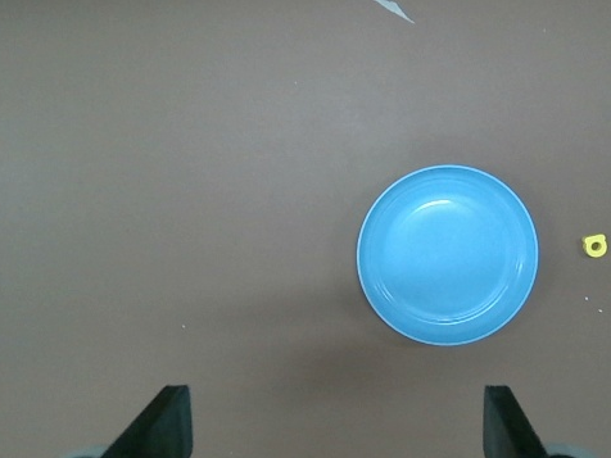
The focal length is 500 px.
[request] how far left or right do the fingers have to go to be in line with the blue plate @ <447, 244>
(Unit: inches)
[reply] Roughly 3.8 inches right.
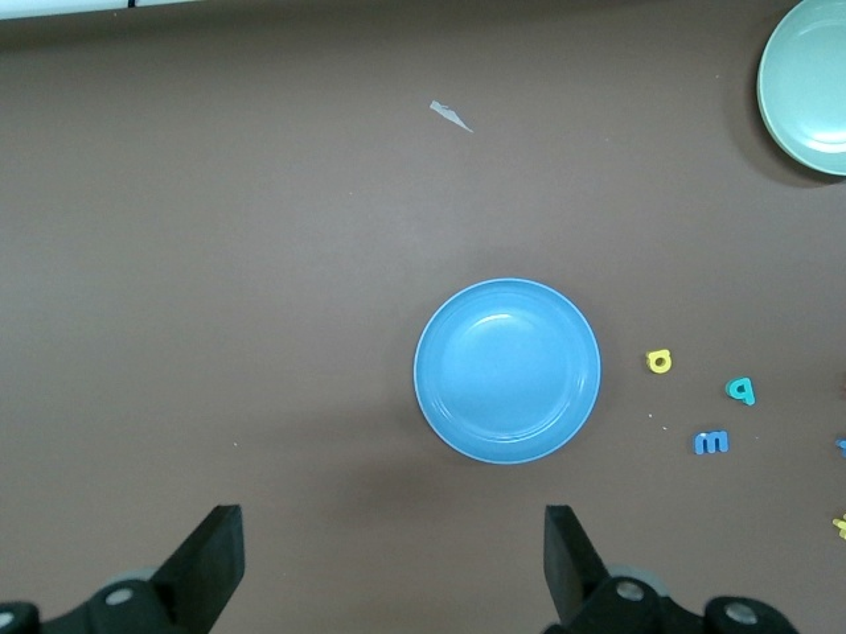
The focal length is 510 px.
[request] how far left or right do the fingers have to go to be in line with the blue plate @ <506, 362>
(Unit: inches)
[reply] Roughly 3.8 inches right.
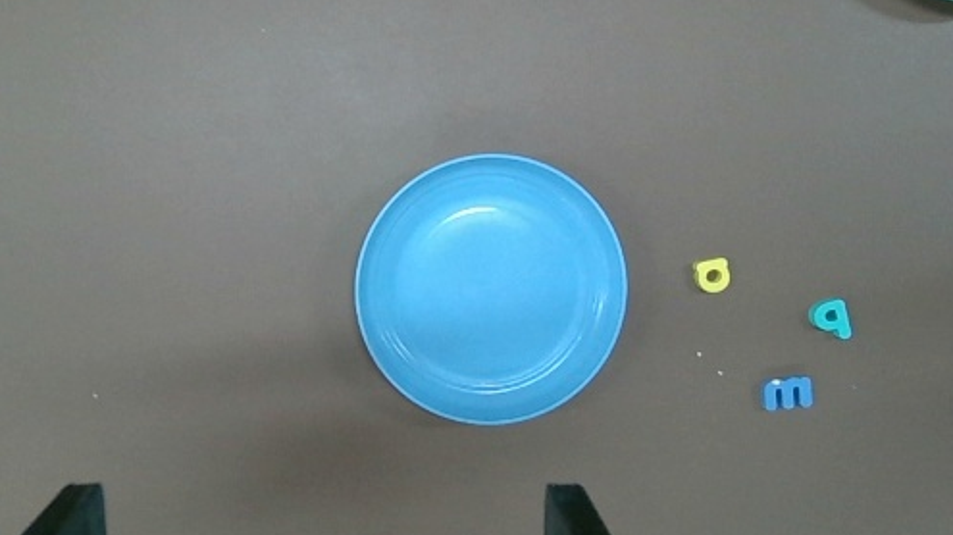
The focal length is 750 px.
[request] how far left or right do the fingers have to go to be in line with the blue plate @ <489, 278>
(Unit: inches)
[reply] Roughly 3.8 inches right.
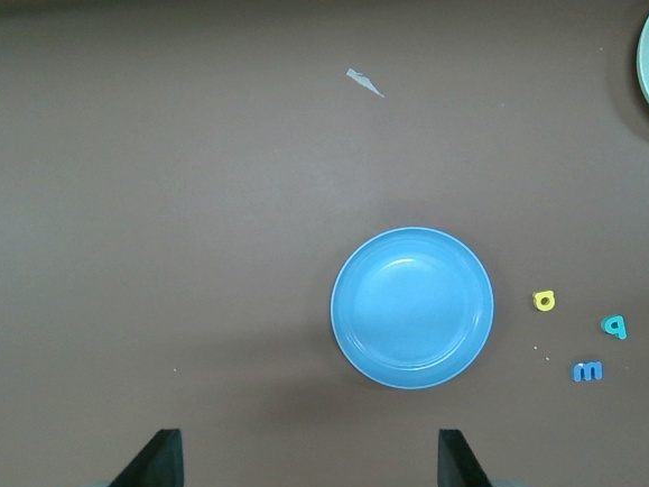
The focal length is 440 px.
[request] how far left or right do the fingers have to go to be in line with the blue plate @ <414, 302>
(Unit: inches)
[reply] Roughly 4.1 inches right.
